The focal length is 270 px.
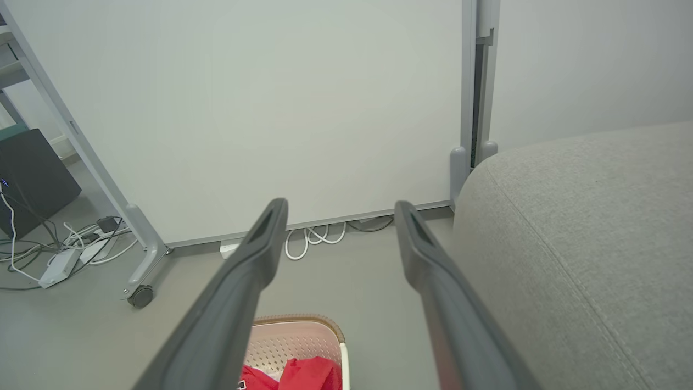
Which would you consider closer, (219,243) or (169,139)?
(169,139)

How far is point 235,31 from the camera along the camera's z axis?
543 millimetres

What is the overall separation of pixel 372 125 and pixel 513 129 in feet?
1.16

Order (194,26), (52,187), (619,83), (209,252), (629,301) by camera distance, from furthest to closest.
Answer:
(52,187) > (209,252) > (619,83) > (194,26) > (629,301)

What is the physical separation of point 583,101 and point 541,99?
10.6cm

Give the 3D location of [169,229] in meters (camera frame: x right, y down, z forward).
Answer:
(-0.551, 0.107, 0.824)

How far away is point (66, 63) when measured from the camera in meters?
0.57

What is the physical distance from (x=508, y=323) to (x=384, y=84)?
0.51m

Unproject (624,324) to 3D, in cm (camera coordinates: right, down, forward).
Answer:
(20.0, 9.3, 18.4)

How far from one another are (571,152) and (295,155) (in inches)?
21.77

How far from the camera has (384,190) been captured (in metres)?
0.75

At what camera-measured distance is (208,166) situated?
70.9 cm

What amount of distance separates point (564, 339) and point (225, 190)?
0.76 meters

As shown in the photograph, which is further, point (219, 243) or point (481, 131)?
point (219, 243)

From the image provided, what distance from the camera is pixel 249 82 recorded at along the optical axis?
59.8 centimetres

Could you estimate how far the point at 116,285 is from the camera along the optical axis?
0.85 metres

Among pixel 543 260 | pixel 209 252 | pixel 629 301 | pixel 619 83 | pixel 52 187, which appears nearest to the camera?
pixel 629 301

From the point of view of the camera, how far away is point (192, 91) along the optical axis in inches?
23.88

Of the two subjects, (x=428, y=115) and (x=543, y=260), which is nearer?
(x=543, y=260)

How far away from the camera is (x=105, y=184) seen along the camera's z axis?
0.73 metres

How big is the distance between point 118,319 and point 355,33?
963 millimetres

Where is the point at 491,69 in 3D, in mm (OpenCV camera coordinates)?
(320, -278, 587)

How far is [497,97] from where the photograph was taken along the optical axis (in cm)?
61.9
